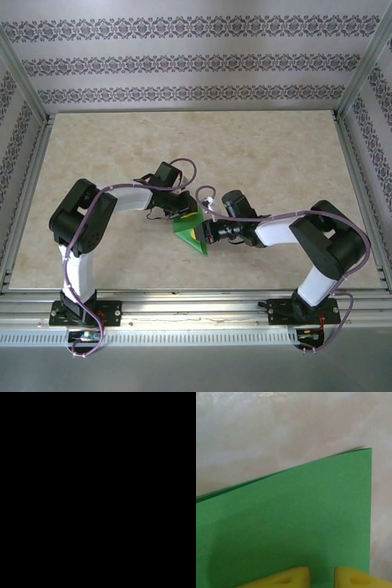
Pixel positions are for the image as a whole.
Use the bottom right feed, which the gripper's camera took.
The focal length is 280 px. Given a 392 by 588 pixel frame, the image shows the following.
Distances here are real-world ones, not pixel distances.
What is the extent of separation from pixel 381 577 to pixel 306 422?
0.289ft

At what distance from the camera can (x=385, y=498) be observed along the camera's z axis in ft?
0.35

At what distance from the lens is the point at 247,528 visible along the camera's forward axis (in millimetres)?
73

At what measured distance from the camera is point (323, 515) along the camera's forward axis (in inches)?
3.48

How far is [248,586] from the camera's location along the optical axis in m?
0.08

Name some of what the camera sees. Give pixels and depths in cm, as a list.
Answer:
- flat paper (273, 519): 7.7 cm

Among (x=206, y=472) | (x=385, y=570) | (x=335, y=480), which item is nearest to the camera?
(x=206, y=472)

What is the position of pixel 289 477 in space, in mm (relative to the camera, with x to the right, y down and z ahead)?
(-1, -4, 75)

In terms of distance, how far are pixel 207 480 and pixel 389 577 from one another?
4.12 inches

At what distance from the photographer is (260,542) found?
0.254ft

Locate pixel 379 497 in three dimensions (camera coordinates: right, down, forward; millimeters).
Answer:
(33, 3, 105)

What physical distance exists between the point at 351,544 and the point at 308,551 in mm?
20

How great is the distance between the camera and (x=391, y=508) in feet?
0.37

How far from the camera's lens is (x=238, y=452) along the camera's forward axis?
6.5 centimetres

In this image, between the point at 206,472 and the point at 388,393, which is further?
the point at 388,393

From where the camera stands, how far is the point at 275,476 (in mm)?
73

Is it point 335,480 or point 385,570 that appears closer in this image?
point 335,480
